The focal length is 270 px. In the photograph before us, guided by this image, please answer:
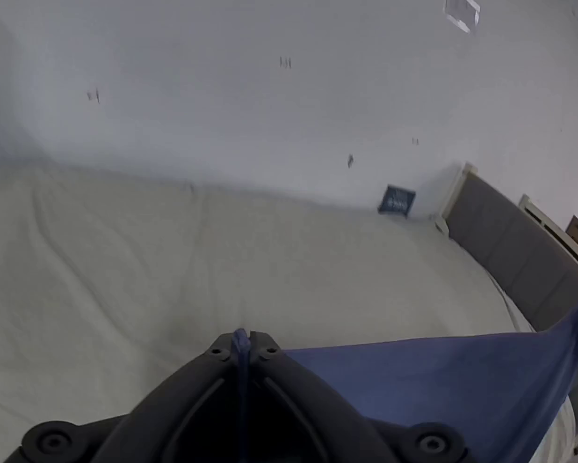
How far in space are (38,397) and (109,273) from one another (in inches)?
11.27

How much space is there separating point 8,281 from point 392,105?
1271mm

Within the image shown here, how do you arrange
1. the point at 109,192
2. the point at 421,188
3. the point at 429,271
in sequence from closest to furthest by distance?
the point at 109,192
the point at 429,271
the point at 421,188

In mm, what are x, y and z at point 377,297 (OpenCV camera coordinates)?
(231, 169, 659)

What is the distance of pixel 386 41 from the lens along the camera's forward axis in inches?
30.27

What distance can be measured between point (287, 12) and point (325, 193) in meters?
0.688

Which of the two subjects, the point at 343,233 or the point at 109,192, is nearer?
the point at 109,192

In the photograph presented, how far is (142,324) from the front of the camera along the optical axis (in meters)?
0.395

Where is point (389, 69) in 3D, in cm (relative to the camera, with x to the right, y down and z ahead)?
(39.4, -57.9, 83.2)

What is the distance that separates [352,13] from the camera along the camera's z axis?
69.5 centimetres

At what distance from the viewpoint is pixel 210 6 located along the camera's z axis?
0.602 m

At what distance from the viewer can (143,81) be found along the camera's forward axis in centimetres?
68.8

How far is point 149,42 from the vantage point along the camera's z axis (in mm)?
621

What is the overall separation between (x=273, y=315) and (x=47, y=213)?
0.630 m

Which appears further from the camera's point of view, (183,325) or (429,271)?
(429,271)

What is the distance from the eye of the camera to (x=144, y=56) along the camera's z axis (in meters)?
0.642

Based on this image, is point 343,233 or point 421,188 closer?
point 343,233

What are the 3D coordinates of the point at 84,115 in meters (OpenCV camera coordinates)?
(-0.709, -0.414, 0.687)

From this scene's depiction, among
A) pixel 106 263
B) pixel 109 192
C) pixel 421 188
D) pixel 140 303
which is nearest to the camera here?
pixel 140 303

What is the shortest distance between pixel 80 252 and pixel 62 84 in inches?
26.51

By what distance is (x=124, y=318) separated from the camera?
390mm

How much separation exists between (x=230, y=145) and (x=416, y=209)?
919 mm

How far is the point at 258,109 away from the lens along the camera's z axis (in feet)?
2.742
